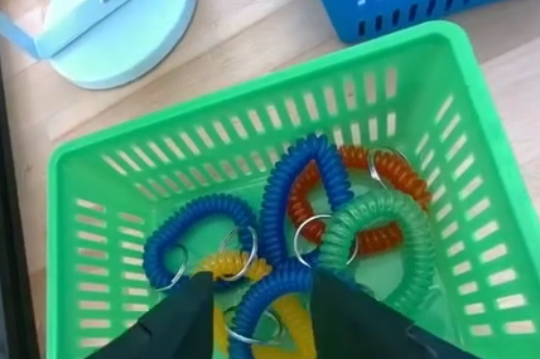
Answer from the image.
I need to move sideways to line up with the green basket seen at (x=472, y=153), and the move is 0.063 m to the right.
Viewed through the wrist-mounted camera, the green basket seen at (x=472, y=153) is displaced vertically from the gripper's boresight by 0.033 m up.
The axial distance from the jaws to the green basket seen at (x=472, y=153) is 0.022 m.
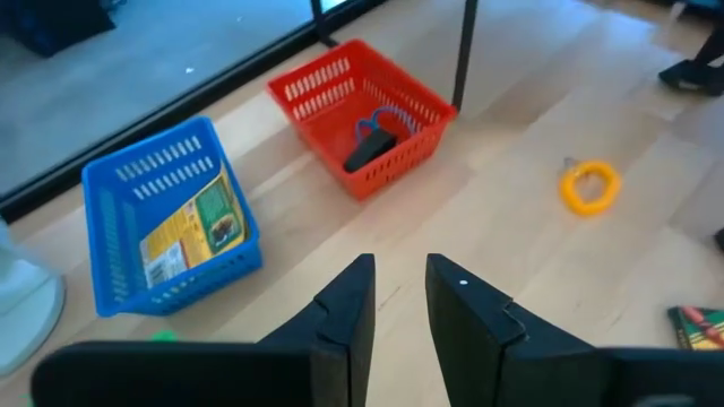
I need to move sideways to line up with the blue basket seen at (x=195, y=231), and the move is 0.147 m to the left.
The axial distance from the jaws to the blue basket seen at (x=195, y=231) is 0.170 m.
